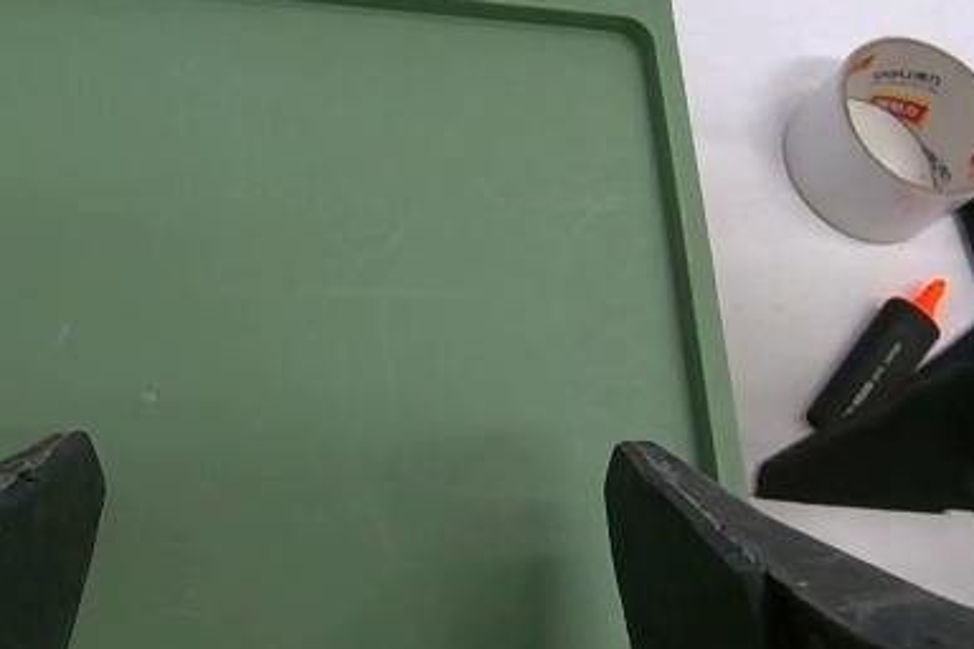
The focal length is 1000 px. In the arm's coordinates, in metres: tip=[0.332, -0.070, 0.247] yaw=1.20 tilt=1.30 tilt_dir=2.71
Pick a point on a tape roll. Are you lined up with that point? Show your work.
Tape roll: at (896, 143)
Where the gripper would land if lowered straight down: (334, 484)
Offset right in the picture ≈ 0.304 m
Offset up in the picture ≈ 0.245 m
Picture right, in the arm's axes = (cos(yaw), sin(yaw)) = (cos(1.20), sin(1.20)) = (0.362, 0.932)
Picture up, in the arm's axes = (-sin(yaw), cos(yaw)) = (-0.932, 0.362)
Move = offset right × picture right + offset up × picture up = 0.304 × (0.362, 0.932) + 0.245 × (-0.932, 0.362) = (-0.118, 0.372) m
Goal = tip + move = (0.332, -0.070) + (-0.118, 0.372) = (0.214, 0.302) m
Length of the move = √((-0.118)² + 0.372²) = 0.390 m
Lined up (within 0.02 m)? 0.390 ≥ 0.02, so no
